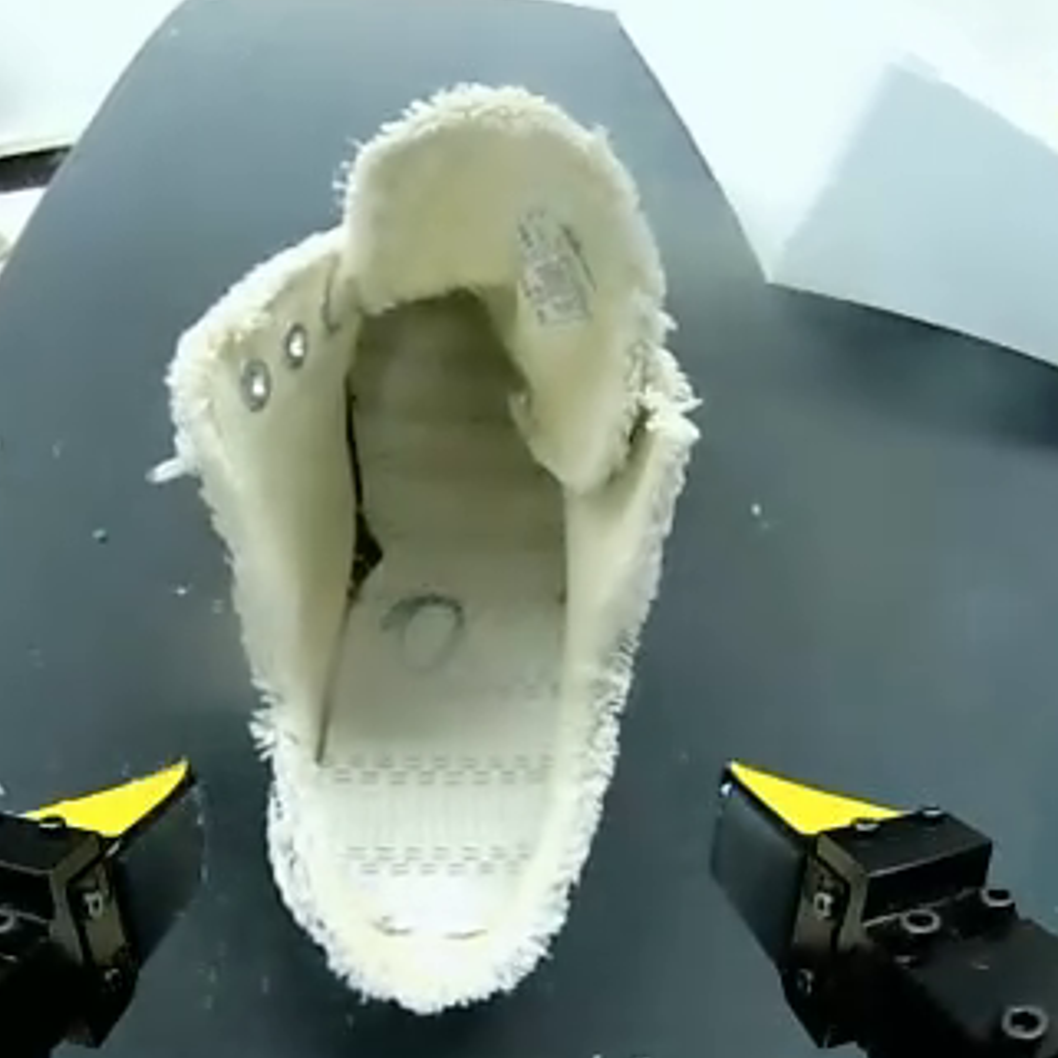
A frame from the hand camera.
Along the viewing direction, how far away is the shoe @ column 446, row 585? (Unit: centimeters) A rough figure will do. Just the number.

20

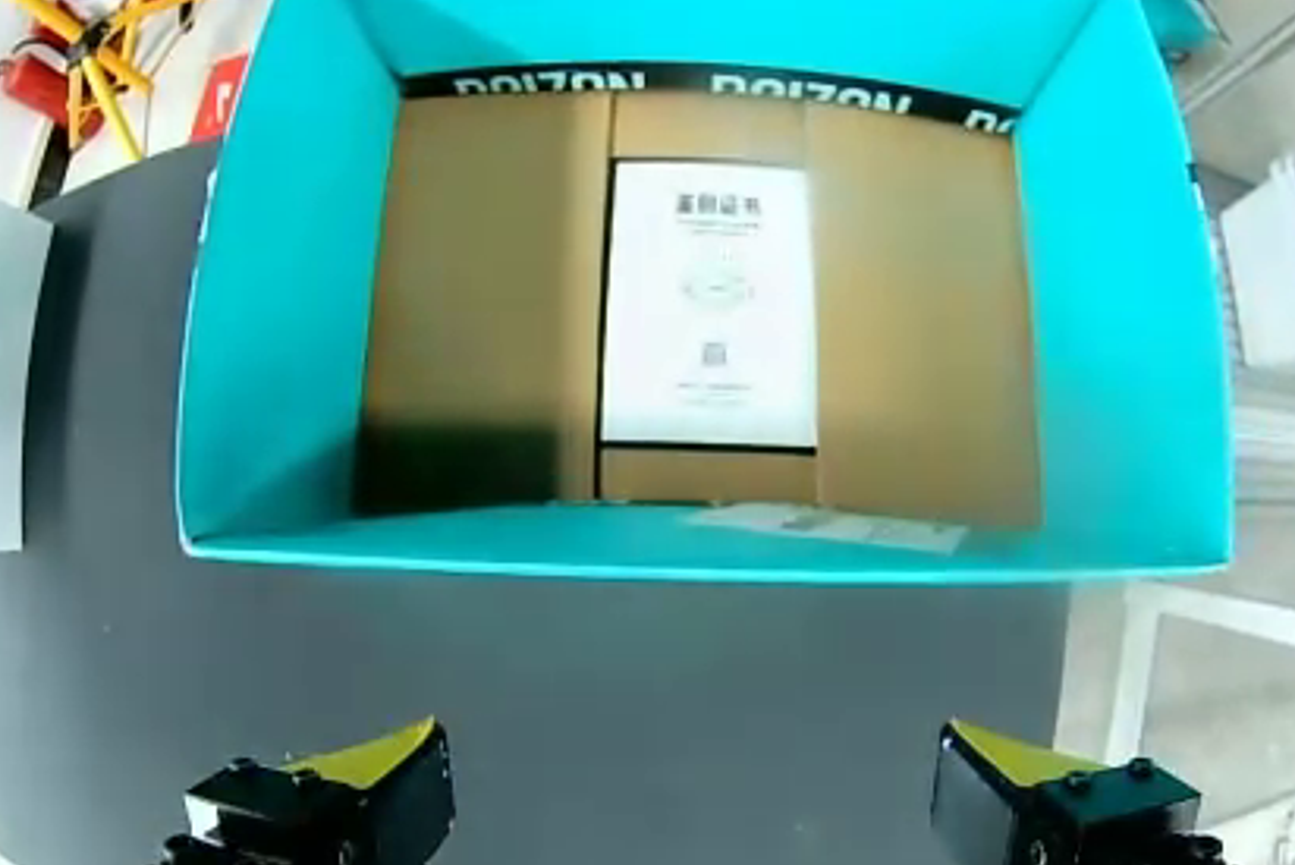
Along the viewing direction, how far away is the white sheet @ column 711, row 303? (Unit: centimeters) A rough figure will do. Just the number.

35

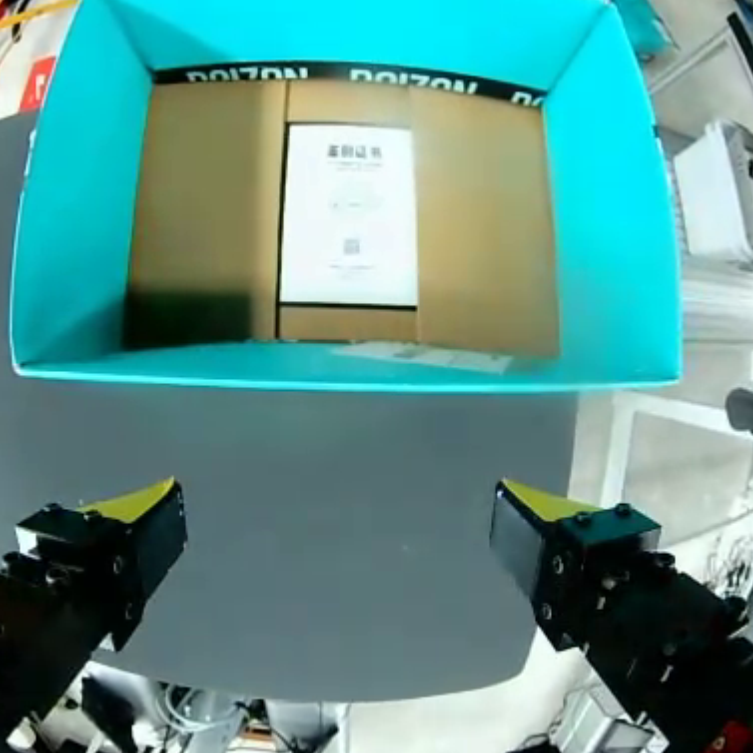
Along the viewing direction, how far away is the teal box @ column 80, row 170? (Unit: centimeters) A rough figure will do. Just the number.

24

